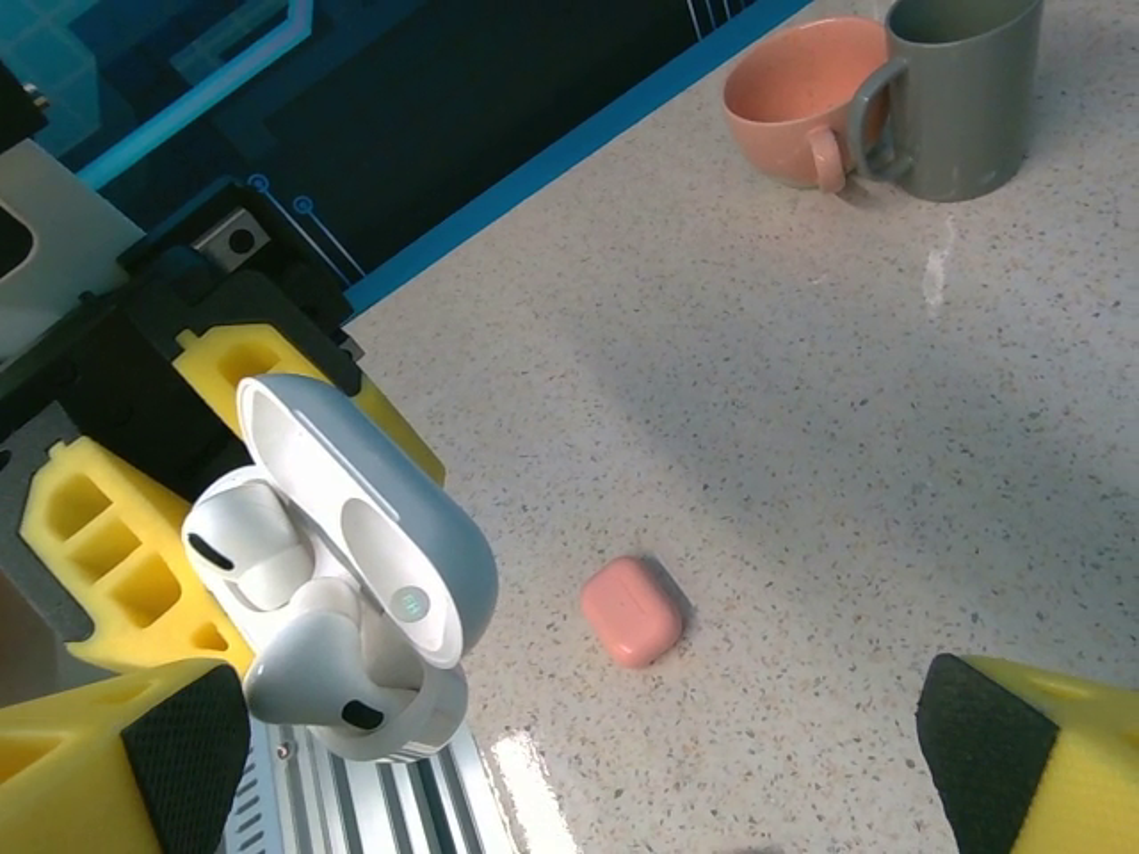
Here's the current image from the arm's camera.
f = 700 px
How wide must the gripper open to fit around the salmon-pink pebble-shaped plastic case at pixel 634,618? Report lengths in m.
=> Around 0.042 metres, I'd say.
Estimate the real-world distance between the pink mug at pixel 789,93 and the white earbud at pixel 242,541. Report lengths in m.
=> Roughly 0.549 metres.
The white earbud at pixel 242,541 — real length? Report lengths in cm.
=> 2.1 centimetres, roughly.
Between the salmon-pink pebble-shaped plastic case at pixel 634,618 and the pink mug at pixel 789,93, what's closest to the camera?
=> The salmon-pink pebble-shaped plastic case.
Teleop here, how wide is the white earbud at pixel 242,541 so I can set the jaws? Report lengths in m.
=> Best guess: 0.015 metres.
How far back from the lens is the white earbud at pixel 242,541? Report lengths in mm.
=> Maybe 109 millimetres.
